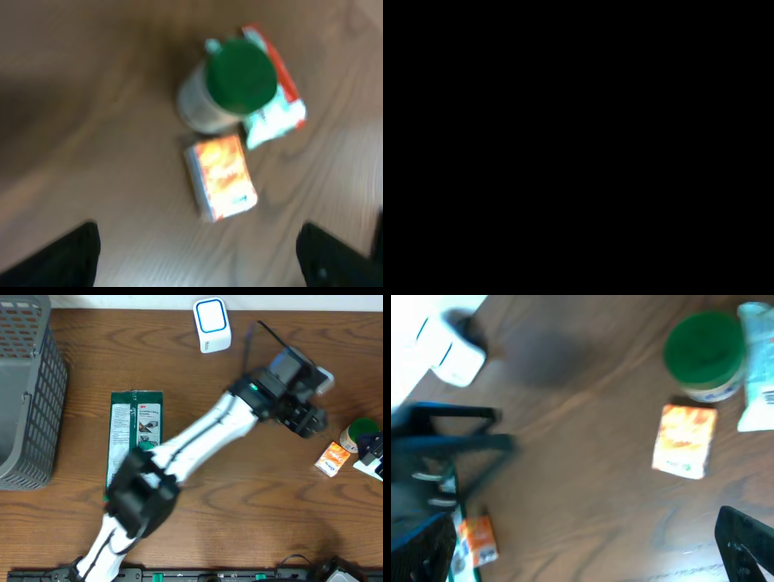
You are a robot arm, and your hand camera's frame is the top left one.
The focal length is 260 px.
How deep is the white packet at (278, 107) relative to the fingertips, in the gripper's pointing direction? 22.5 cm
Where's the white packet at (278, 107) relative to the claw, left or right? right
